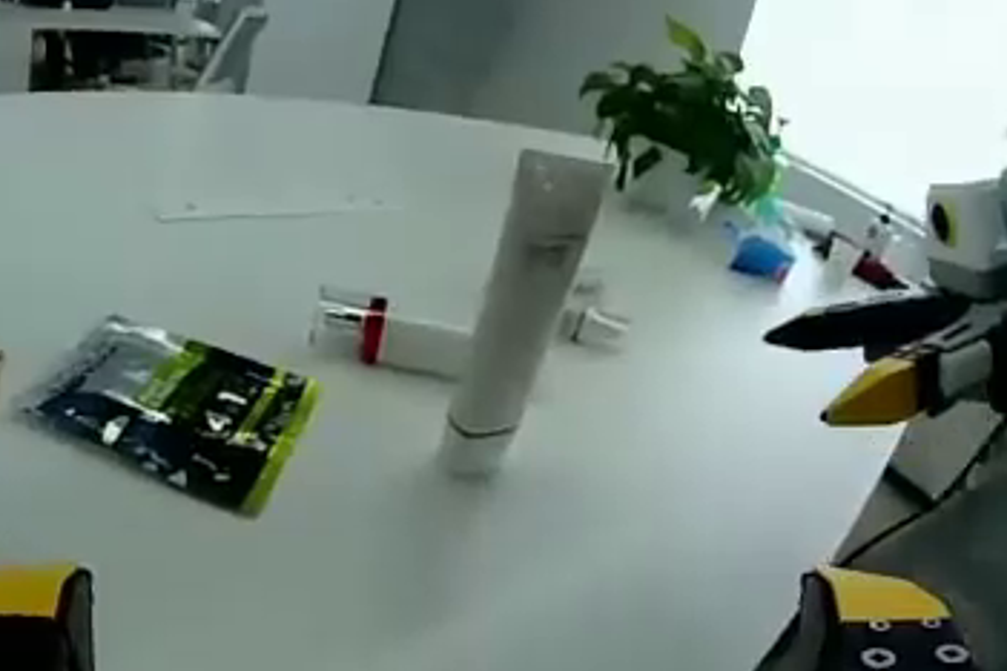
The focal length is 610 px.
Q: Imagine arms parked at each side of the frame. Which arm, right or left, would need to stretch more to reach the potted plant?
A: left
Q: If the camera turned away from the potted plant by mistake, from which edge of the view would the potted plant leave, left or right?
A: right
